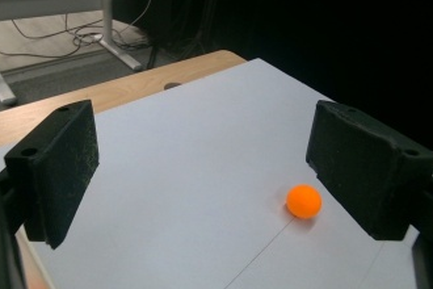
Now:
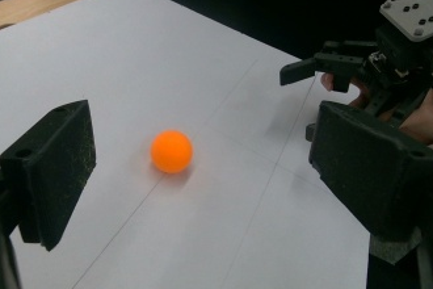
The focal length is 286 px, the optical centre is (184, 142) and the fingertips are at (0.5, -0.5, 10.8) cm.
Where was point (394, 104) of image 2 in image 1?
out of view
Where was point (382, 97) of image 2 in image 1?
out of view
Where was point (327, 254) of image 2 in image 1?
out of view
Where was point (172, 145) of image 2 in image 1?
[305, 196]
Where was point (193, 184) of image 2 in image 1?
[319, 229]
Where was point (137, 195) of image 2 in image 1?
[272, 228]
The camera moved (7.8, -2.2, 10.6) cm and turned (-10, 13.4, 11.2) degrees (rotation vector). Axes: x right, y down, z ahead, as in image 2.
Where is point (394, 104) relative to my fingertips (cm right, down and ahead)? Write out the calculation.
Match in image 1: out of view, so can't triangulate
Estimated depth ≈ 27.4 cm
Right of the camera ≈ 20.3 cm
Down from the camera ≈ -3.7 cm
From the fingertips = (right, down, depth) − fingertips = (20.3, -3.7, 27.4) − (0.5, -0.5, 10.8) = (19.8, -3.2, 16.6) cm
Between the fingers? no
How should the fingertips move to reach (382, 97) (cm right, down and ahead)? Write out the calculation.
Match in image 1: out of view, so can't triangulate
Estimated depth ≈ 27.1 cm
Right of the camera ≈ 19.0 cm
Down from the camera ≈ -4.2 cm
From the fingertips = (right, down, depth) − fingertips = (19.0, -4.2, 27.1) − (0.5, -0.5, 10.8) = (18.5, -3.7, 16.3) cm
Between the fingers? no
